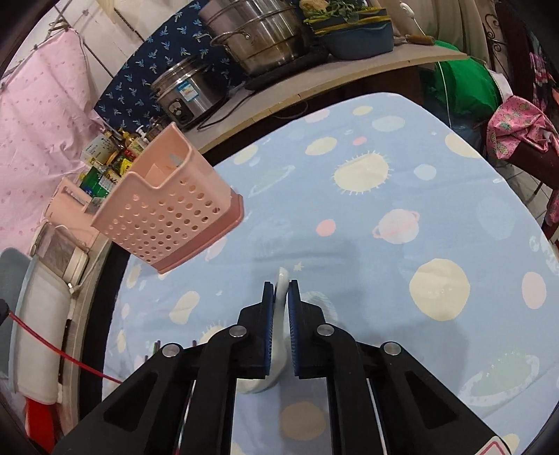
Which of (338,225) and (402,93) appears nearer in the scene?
(338,225)

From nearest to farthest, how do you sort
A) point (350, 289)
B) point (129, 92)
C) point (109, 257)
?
point (350, 289), point (109, 257), point (129, 92)

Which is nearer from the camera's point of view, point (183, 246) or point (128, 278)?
point (183, 246)

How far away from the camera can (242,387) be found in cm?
14.3

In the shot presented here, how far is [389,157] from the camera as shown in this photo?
20.6 cm

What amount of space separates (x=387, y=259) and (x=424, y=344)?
0.071m

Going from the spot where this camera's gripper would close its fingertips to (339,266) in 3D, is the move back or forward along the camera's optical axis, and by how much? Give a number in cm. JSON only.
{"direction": "forward", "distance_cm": 4.0}

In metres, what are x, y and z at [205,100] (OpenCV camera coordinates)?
(-0.274, -0.484, 0.638)

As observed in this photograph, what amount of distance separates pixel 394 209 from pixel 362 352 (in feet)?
0.457

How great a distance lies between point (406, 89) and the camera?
44.4 centimetres

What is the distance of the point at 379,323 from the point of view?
0.129 meters

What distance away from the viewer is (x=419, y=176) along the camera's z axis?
0.572ft

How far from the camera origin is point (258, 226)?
24.7 centimetres

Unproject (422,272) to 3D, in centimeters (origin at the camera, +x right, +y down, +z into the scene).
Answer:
(10.2, 2.7, 13.0)

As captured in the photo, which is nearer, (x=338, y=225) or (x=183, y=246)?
(x=338, y=225)

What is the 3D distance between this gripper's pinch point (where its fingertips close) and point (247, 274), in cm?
9.3

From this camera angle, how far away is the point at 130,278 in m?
0.378

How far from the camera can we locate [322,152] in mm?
270

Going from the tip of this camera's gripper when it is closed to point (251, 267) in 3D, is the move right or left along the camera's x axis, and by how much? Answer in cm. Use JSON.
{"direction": "left", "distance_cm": 3.2}

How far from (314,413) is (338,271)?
11.3 centimetres

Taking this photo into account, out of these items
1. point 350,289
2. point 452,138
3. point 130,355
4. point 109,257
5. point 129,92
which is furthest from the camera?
point 129,92

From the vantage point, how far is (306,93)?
15.30 inches

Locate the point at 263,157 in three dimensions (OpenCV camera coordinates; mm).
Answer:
(-30, -128, 342)

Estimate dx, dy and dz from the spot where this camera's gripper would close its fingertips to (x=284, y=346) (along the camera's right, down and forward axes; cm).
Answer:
(0.1, 4.4, 1.3)

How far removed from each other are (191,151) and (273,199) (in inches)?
4.44

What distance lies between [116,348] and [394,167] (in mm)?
513
